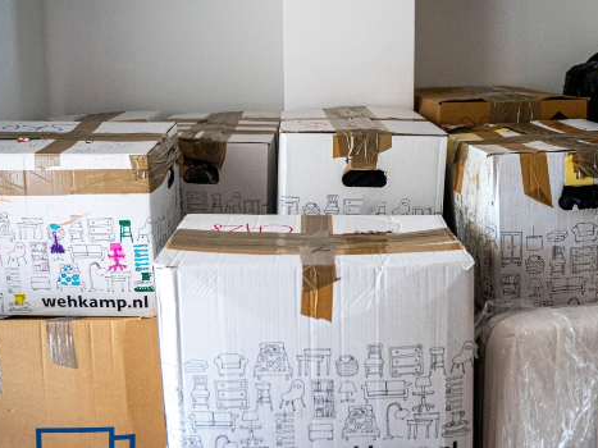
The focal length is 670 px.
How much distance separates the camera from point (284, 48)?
1.86m

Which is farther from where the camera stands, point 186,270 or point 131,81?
point 131,81

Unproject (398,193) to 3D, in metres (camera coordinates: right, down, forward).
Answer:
(0.21, -0.06, 1.38)

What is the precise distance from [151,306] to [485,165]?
0.67 metres

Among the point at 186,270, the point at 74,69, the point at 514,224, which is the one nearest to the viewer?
the point at 186,270

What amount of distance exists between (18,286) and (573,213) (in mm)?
1038

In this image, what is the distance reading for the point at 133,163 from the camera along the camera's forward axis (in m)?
1.21

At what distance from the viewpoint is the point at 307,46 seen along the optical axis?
6.09ft

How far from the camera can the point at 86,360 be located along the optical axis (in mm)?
1281

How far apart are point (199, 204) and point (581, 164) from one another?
83cm

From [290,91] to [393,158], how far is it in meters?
0.61

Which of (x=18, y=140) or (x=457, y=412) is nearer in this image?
(x=457, y=412)

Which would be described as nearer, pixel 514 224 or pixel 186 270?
pixel 186 270

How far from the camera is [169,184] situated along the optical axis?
138cm

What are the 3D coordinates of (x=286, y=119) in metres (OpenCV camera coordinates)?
(-0.03, -0.25, 1.60)

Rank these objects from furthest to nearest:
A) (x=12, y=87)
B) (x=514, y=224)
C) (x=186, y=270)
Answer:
(x=12, y=87), (x=514, y=224), (x=186, y=270)

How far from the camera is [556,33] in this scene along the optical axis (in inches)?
95.8

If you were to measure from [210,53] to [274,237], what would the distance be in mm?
1416

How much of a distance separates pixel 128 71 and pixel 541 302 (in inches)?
66.2

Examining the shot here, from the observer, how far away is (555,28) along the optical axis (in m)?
2.43

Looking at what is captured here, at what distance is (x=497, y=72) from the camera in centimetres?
245

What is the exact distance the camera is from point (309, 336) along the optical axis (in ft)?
3.20

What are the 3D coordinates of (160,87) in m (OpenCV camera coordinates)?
(-0.48, -0.47, 2.39)
